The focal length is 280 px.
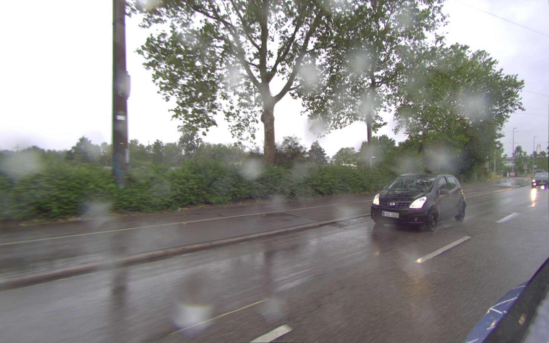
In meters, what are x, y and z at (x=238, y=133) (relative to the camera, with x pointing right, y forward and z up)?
(-1.90, 16.53, 1.94)

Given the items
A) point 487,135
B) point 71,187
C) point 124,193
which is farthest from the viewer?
point 487,135

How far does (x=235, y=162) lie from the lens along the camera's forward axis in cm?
1237

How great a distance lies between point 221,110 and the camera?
1576 centimetres

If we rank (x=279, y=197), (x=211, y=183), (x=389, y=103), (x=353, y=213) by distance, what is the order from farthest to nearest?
(x=389, y=103), (x=279, y=197), (x=211, y=183), (x=353, y=213)

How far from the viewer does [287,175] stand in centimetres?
1297

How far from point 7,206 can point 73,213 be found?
4.52ft

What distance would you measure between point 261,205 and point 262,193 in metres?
1.01

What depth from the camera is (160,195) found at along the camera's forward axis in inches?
366

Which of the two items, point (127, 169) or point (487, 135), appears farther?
point (487, 135)

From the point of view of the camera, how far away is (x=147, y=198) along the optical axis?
8.92 meters

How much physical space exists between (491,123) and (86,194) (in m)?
33.8

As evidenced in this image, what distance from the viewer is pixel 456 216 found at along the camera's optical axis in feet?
28.2

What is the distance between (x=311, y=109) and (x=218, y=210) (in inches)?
397

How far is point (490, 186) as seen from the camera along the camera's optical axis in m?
25.5

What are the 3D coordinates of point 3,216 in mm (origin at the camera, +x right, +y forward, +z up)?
(-6436, 6845, -1123)

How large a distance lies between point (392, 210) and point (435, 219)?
3.32 ft

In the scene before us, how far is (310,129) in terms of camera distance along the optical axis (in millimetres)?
17430

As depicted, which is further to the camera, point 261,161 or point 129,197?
point 261,161

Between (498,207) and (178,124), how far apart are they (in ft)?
44.1

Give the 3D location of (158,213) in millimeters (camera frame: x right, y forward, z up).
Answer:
(-3492, 8820, -1360)

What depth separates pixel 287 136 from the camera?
14.8 metres

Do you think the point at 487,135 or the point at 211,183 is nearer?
the point at 211,183
